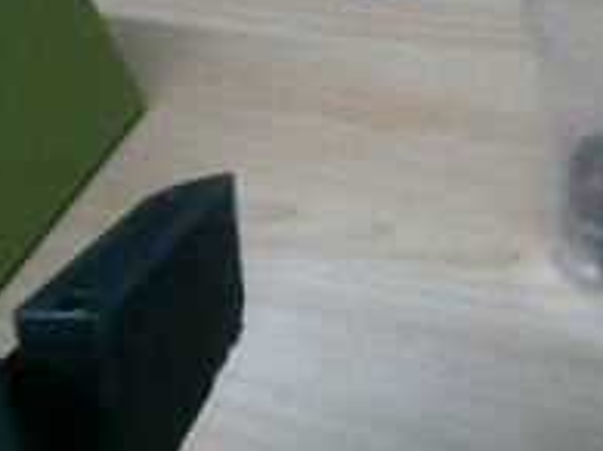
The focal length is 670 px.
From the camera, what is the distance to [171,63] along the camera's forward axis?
331 mm

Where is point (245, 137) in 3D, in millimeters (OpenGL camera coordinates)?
(-22, 37, -288)

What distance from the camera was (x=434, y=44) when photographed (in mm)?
300

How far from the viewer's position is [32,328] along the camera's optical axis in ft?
0.221

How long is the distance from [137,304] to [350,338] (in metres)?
0.151

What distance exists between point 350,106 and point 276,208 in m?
0.060

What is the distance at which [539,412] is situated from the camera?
0.613ft

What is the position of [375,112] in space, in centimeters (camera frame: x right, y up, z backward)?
(3.1, 4.7, -28.0)

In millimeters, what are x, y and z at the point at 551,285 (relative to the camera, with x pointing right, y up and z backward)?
(81, -20, -210)

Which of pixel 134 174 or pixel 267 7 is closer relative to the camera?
pixel 134 174

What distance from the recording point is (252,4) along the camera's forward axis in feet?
1.151

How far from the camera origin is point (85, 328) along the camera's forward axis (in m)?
0.066

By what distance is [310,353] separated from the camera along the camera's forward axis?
0.217 m

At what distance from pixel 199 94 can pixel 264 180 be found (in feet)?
0.221

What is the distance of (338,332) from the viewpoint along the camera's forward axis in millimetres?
220

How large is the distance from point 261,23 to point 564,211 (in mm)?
205

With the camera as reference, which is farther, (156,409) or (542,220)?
(542,220)

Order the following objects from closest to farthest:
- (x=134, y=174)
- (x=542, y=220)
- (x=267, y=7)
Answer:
(x=542, y=220), (x=134, y=174), (x=267, y=7)

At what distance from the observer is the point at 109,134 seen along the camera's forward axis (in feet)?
0.964

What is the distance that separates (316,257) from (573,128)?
0.359ft

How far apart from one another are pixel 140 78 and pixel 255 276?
0.447ft

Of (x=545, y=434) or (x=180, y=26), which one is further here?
(x=180, y=26)

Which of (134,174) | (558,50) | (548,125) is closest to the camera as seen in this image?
(558,50)
